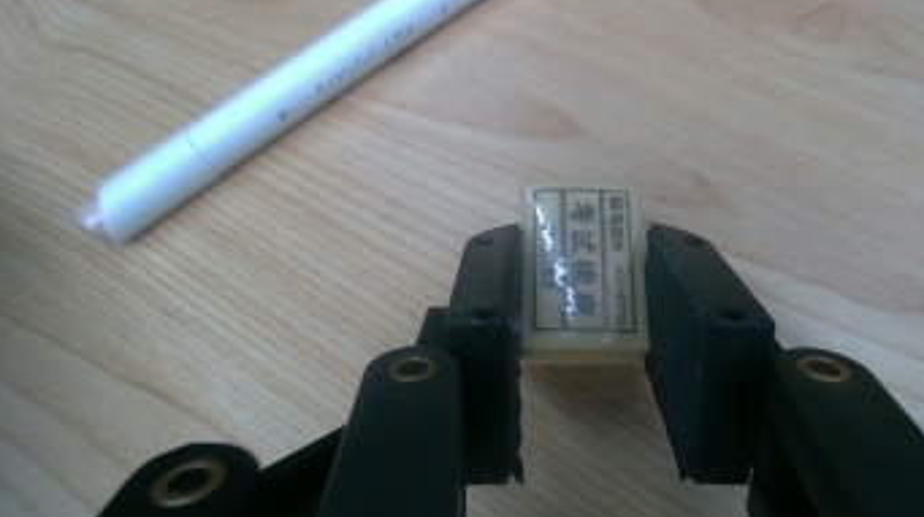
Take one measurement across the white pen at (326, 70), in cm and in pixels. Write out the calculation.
Physical span ≈ 1.3 cm
Edge pixels: (309, 45), (342, 94)
Apparent span = √((342 - 309)² + (94 - 45)²) = 59 px
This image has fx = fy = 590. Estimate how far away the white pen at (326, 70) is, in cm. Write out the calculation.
Distance = focal length · physical span / apparent span = 590 · 1.3 / 59 = 13.0 cm
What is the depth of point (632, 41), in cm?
14.8
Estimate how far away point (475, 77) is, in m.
0.147
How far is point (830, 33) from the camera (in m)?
0.145
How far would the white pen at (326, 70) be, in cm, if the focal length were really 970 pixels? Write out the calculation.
Distance = focal length · physical span / apparent span = 970 · 1.3 / 59 = 21.4 cm
